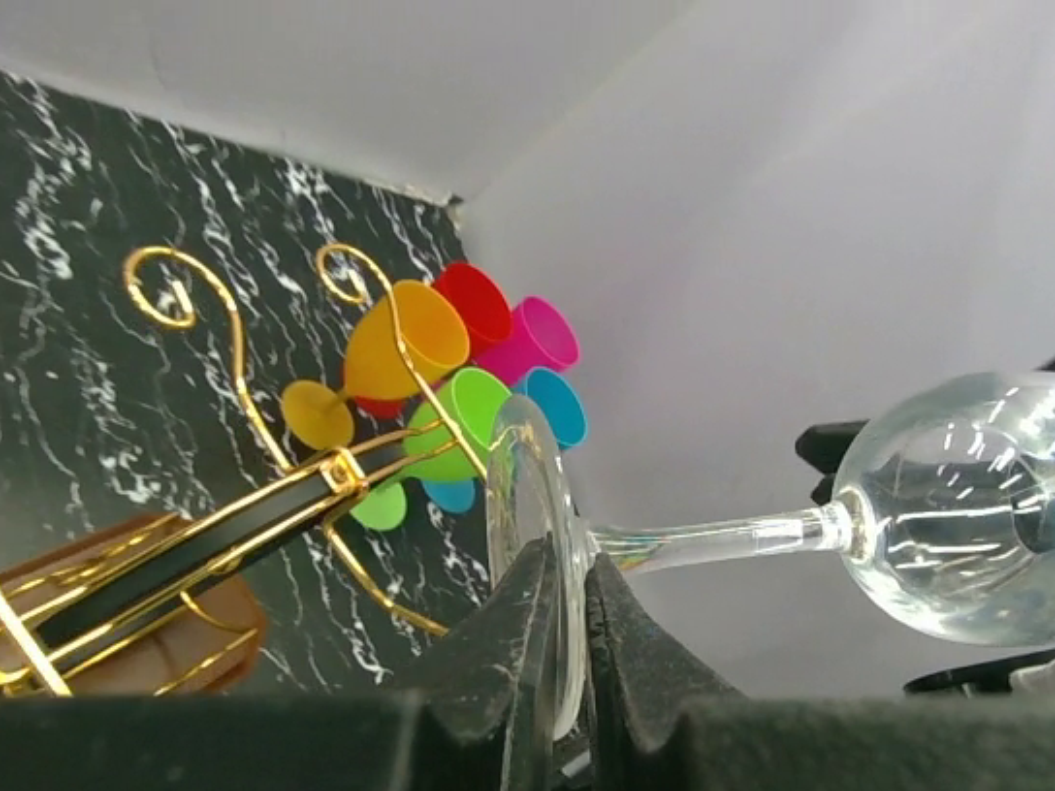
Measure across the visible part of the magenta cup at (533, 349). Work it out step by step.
Physical span ≈ 6.5 cm
Opposite edges: (511, 332), (562, 371)
Apparent span = √((562 − 511)² + (371 − 332)²) = 64 px
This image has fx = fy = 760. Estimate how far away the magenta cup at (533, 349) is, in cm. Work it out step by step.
Depth = focal length × physical span ÷ apparent span = 760 × 6.5 ÷ 64 = 77.2 cm
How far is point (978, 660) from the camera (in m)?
0.747
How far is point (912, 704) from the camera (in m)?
0.034
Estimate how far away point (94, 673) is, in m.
0.462
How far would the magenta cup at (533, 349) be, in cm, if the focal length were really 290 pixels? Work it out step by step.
Depth = focal length × physical span ÷ apparent span = 290 × 6.5 ÷ 64 = 29.5 cm
